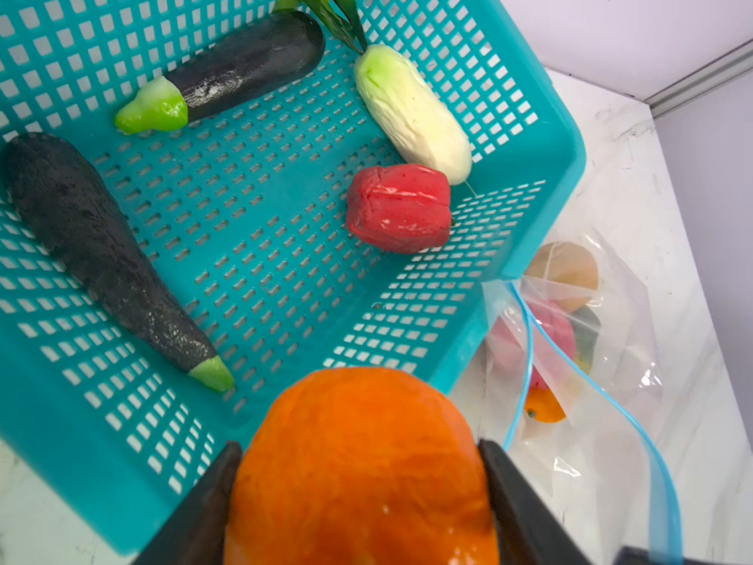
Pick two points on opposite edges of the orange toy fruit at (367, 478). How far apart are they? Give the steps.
True span ≈ 5.2 cm
Opposite edges: (236, 478), (486, 478)
Apparent span = 486 − 236 = 250 px
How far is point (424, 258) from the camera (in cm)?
29.2
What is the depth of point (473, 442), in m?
0.083
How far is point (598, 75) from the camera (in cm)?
57.6
